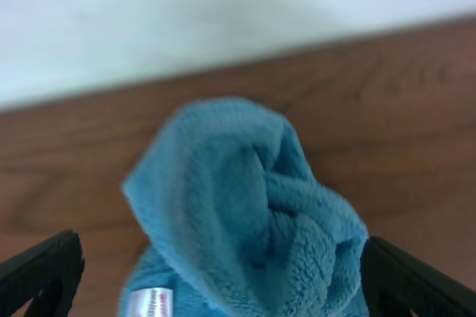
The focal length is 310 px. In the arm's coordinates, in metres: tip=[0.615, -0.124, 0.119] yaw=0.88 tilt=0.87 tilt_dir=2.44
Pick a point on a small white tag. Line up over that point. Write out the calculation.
Small white tag: pixel (150, 301)
Going straight down, the gripper lands at: (218, 271)
Gap right in the image ~ -0.042 m
Gap up in the image ~ -0.015 m
Image right, in the arm's axes = (cos(yaw), sin(yaw)) = (cos(0.88), sin(0.88)) = (0.637, 0.771)
Image up, in the arm's axes = (-sin(yaw), cos(yaw)) = (-0.771, 0.637)
Move = gap right * image right + gap up * image up = -0.042 * (0.637, 0.771) + (-0.015) * (-0.771, 0.637) = (-0.015, -0.042) m
Target = tip + move = (0.615, -0.124) + (-0.015, -0.042) = (0.600, -0.166) m
Distance to move = sqrt((-0.015)**2 + (-0.042)**2) = 0.045 m
Lined up before the move (within 0.02 m)? 0.045 >= 0.02, so no
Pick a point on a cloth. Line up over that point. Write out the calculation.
Cloth: pixel (258, 235)
Going straight down, the gripper lands at: (218, 271)
Gap right in the image ~ 0.022 m
Gap up in the image ~ 0.019 m
Image right, in the arm's axes = (cos(yaw), sin(yaw)) = (cos(0.88), sin(0.88)) = (0.637, 0.771)
Image up, in the arm's axes = (-sin(yaw), cos(yaw)) = (-0.771, 0.637)
Move = gap right * image right + gap up * image up = 0.022 * (0.637, 0.771) + 0.019 * (-0.771, 0.637) = (-0.001, 0.029) m
Target = tip + move = (0.615, -0.124) + (-0.001, 0.029) = (0.614, -0.095) m
Distance to move = sqrt((-0.001)**2 + 0.029**2) = 0.029 m
Lined up before the move (within 0.02 m)? 0.029 >= 0.02, so no
